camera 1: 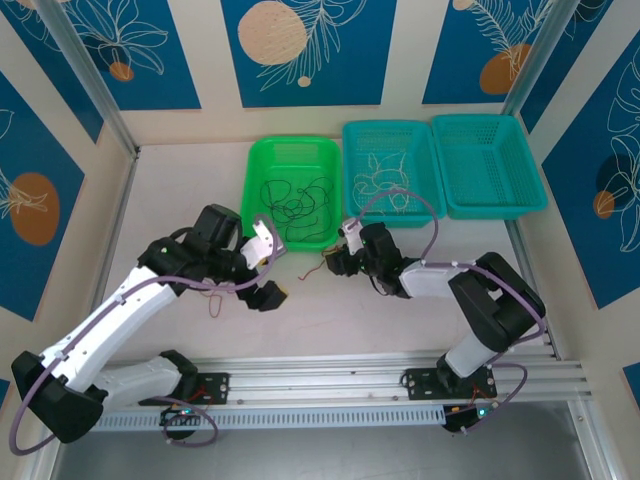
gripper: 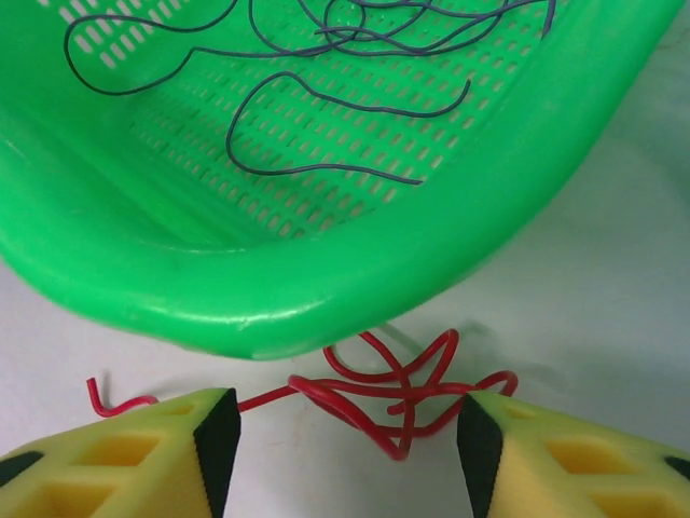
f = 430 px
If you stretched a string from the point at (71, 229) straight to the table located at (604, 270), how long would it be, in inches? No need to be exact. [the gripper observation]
6 inches

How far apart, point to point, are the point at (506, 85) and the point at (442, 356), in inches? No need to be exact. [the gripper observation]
5 inches

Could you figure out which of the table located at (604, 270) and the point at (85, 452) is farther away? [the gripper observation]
the table located at (604, 270)

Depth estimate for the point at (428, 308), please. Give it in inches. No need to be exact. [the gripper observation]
6 inches

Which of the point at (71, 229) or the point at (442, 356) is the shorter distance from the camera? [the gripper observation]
the point at (71, 229)

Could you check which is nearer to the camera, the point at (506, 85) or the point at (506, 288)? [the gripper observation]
the point at (506, 288)

